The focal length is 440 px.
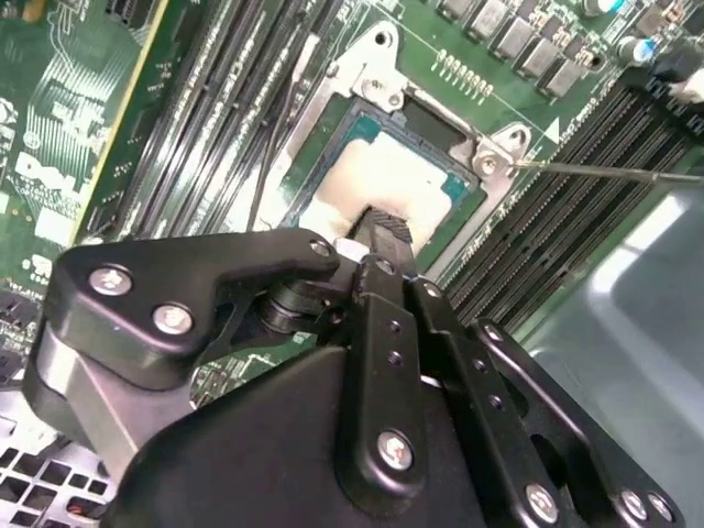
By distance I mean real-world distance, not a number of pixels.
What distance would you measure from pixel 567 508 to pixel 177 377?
67 millimetres

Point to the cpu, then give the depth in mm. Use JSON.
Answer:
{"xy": [380, 177], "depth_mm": 147}

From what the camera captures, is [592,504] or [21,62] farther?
[21,62]

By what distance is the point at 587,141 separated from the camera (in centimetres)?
14.9

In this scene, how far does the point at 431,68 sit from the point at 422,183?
0.04 metres

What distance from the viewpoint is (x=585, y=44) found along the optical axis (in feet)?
0.45

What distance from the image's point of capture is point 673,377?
13.4 cm

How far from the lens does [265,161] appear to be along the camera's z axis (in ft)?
0.49

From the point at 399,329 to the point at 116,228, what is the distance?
0.11 m

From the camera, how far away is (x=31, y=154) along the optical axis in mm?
147

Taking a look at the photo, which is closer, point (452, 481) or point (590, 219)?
point (452, 481)

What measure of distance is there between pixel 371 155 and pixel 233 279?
73mm

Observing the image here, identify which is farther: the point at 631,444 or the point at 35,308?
the point at 35,308

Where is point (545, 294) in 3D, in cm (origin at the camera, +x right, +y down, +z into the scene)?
(8.0, 1.4, 17.9)

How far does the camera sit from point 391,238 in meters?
0.15

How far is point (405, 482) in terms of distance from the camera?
0.199 ft

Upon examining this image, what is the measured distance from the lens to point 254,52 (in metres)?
0.13

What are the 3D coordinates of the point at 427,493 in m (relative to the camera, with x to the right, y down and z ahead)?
(0.012, 0.037, 0.068)
